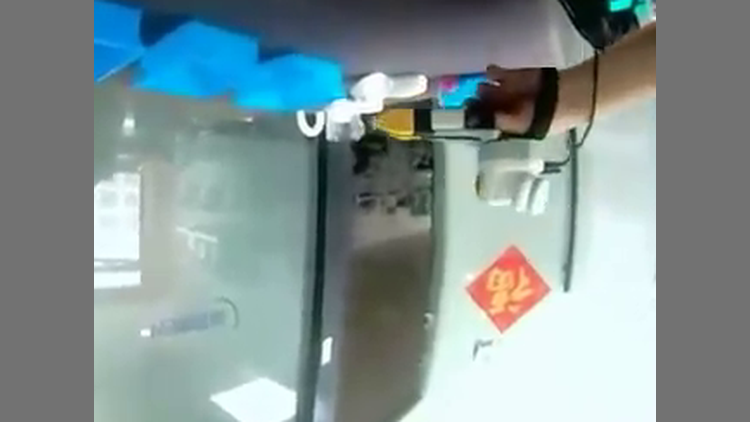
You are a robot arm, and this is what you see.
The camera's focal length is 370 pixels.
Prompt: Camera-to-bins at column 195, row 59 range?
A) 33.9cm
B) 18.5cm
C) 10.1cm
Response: A

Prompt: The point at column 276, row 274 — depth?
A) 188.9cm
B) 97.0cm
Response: B

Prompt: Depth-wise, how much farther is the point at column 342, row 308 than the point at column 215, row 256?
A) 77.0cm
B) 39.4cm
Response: B

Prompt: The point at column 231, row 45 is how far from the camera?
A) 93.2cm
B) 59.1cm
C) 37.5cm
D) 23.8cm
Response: C

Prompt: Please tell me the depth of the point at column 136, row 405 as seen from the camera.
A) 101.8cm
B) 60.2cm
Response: B

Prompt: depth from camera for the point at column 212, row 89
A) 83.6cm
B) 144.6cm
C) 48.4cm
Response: C

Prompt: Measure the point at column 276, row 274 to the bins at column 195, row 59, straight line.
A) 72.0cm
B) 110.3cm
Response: A

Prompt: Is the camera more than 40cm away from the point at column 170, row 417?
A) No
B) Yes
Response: B

